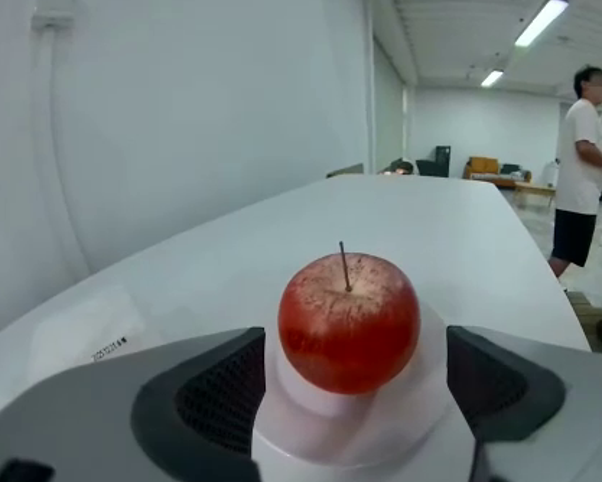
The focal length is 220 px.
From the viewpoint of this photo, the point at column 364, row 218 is 40.0 centimeters away.
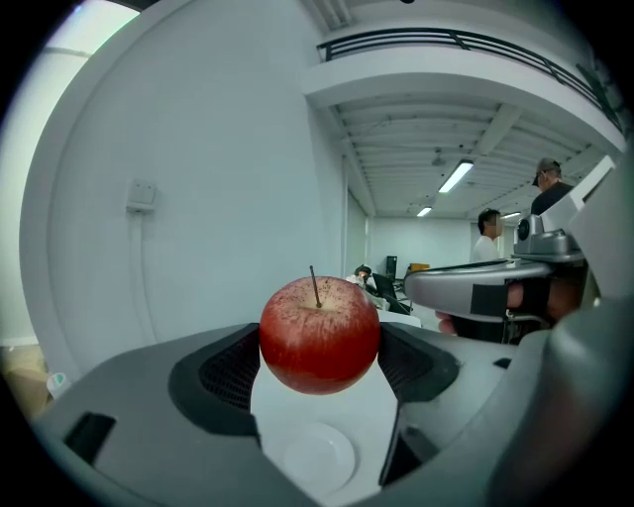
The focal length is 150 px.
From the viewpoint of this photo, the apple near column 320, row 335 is 5.7 centimeters away.
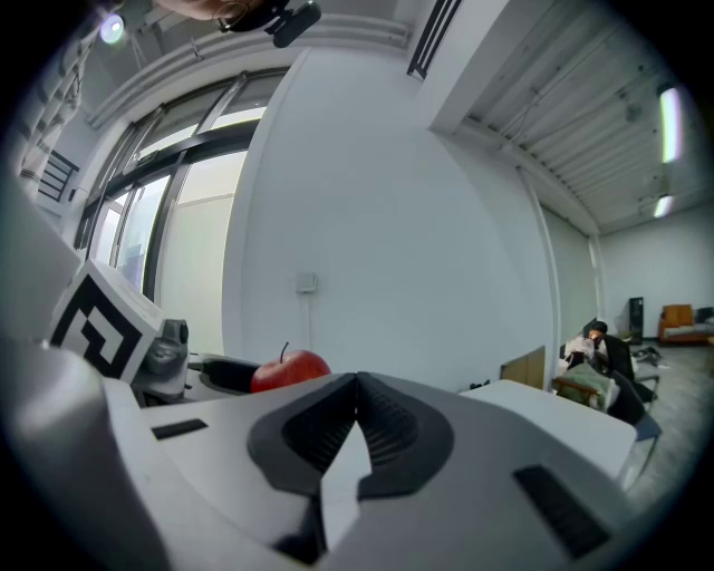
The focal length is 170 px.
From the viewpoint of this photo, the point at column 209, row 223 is 88.5 centimeters away.
